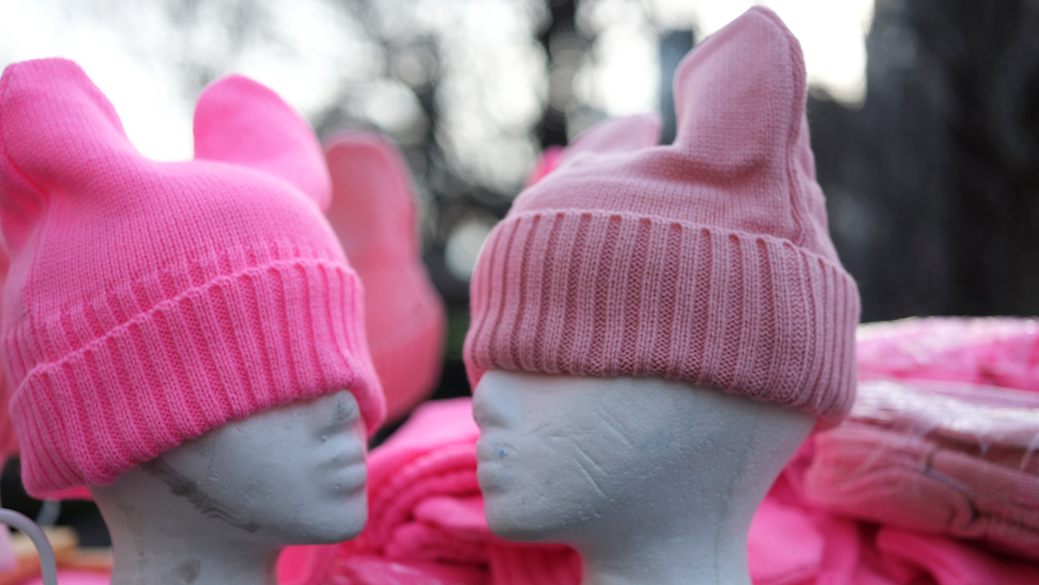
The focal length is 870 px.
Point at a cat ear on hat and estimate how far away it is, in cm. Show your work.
Pixel: (740, 96)
Endpoints: (707, 177), (773, 13)
Apparent size = sqrt((773 - 707)^2 + (177 - 13)^2) = 177 px
True size: about 9.5 cm
Distance from the camera = focal length * true size / apparent size = 870 * 9.5 / 177 = 46.7 cm
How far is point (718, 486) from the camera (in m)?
0.473
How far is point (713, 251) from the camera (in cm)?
45.3
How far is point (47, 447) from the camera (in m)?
0.467
